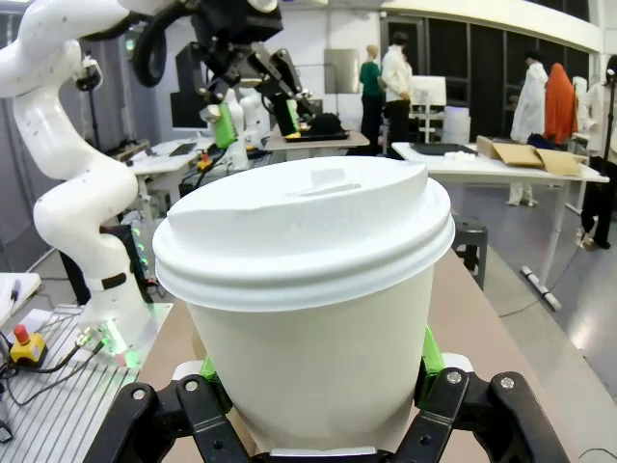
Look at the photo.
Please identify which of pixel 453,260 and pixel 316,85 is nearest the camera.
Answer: Pixel 453,260
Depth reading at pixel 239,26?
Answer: 29 cm
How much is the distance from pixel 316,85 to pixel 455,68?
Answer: 269 cm
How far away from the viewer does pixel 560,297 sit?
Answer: 197 cm
